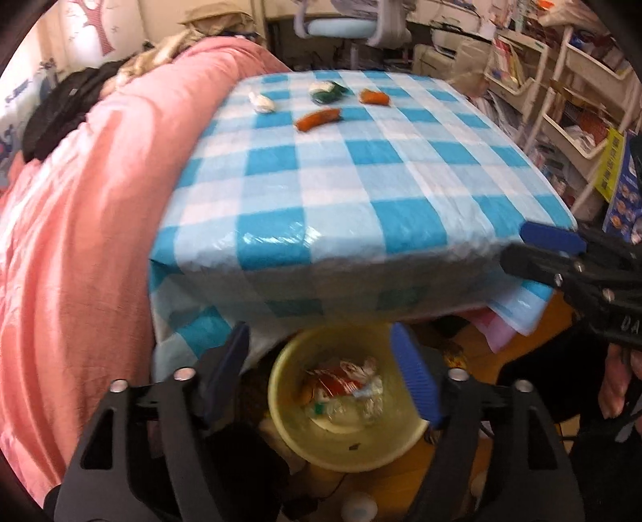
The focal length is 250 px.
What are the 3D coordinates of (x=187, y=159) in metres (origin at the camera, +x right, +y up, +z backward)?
(-0.166, 0.127, -0.259)

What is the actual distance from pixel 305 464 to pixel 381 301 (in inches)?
15.19

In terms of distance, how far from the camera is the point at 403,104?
34.3 centimetres

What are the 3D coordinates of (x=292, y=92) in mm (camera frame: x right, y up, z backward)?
(-50, 309, -373)

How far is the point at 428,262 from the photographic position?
0.196 meters

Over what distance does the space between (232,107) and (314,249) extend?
333mm

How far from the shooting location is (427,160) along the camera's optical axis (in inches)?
9.72

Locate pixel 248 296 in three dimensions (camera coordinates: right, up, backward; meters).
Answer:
(-0.067, -0.033, -0.226)

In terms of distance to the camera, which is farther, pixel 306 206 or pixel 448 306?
pixel 448 306

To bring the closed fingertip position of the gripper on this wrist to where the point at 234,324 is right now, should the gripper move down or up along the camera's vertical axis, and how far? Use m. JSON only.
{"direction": "down", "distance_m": 0.036}

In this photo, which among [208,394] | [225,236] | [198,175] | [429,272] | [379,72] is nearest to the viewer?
[208,394]

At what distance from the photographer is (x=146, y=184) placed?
0.662 ft

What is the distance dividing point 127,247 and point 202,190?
0.095m

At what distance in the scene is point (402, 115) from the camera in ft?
1.035

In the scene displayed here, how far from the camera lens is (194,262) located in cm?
18.5

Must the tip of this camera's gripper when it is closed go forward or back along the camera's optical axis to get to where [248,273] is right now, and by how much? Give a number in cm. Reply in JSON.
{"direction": "forward", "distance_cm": 6.4}

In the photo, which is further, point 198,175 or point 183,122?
point 183,122

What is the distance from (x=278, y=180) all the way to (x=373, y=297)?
0.491ft

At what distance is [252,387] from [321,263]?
1.205 ft

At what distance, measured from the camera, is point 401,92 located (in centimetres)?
37.8

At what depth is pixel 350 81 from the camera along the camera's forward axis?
0.407 meters

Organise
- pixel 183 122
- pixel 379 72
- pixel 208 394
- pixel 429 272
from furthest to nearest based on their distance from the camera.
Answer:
pixel 379 72
pixel 183 122
pixel 429 272
pixel 208 394

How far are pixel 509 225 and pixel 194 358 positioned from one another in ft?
1.113

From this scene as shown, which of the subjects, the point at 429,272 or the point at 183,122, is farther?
the point at 183,122

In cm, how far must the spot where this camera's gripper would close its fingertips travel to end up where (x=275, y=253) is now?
7.6

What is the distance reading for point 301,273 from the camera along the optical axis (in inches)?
7.82

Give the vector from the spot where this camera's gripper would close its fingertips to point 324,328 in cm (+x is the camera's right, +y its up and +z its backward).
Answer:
(0.8, -6.5, -22.9)
